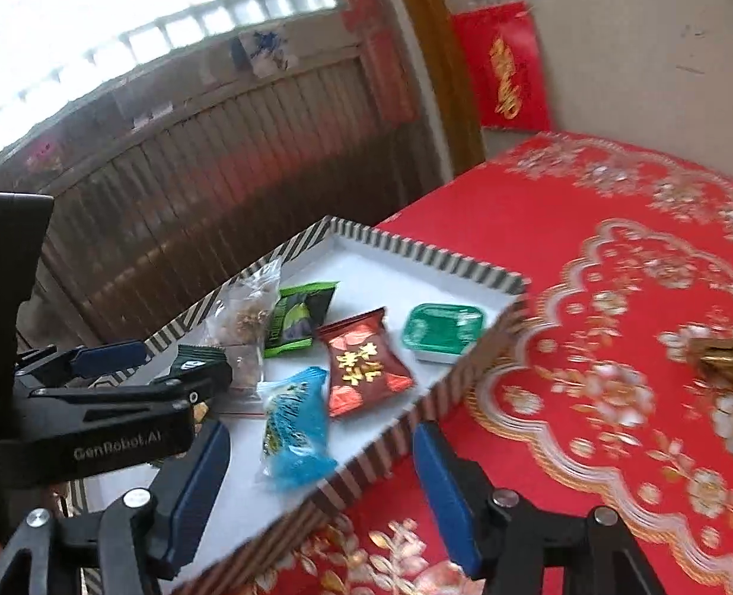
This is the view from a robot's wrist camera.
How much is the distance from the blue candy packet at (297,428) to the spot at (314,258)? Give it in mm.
217 mm.
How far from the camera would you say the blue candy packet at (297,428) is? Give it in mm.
190 mm.
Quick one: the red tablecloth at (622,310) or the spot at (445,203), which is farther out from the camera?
The spot at (445,203).
